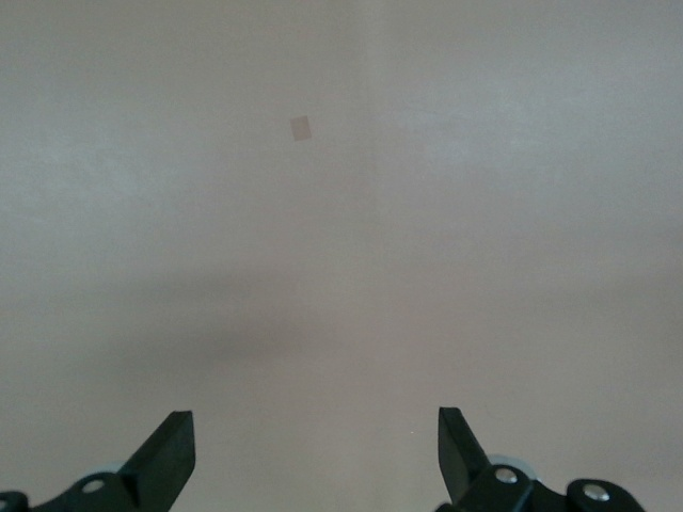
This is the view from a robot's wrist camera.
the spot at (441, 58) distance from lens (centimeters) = 54
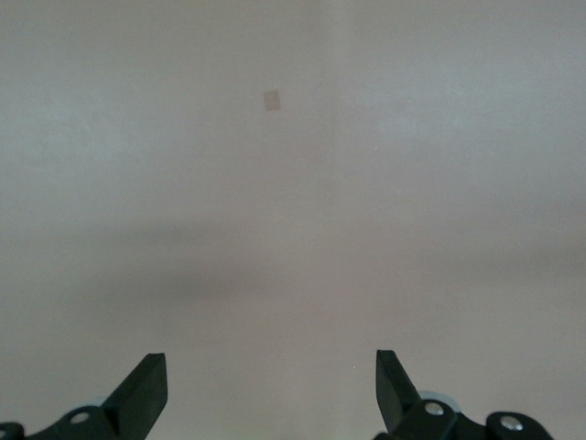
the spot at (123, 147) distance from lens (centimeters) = 56
